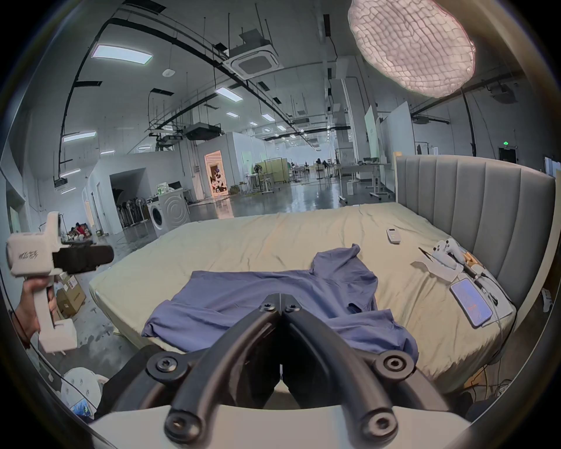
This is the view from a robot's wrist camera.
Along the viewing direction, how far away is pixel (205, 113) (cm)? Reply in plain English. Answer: The depth of pixel (205, 113) is 613.3 centimeters.
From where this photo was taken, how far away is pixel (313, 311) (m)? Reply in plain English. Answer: The depth of pixel (313, 311) is 0.364 meters.
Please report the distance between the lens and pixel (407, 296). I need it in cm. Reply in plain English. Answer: The distance from the camera to pixel (407, 296) is 32.6 centimeters.
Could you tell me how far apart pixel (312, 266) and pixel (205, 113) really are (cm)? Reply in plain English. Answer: As the crow flies, pixel (312, 266) to pixel (205, 113) is 855.0 centimeters.
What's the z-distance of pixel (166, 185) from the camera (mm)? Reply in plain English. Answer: Pixel (166, 185) sits 2688 millimeters from the camera.
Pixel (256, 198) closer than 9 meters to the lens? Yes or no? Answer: Yes.
